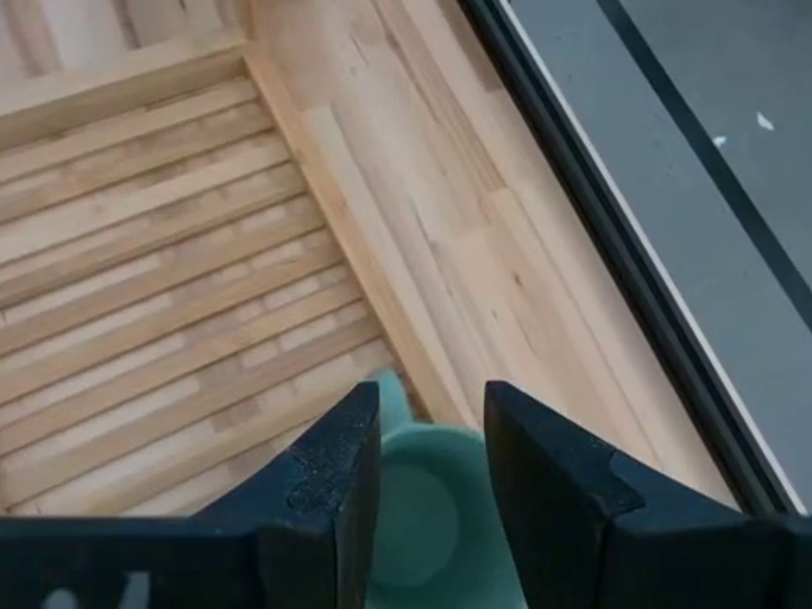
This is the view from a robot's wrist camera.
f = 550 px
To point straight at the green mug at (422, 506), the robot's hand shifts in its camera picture down.
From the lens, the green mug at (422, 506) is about 29.9 cm away.
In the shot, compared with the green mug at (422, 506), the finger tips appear higher.
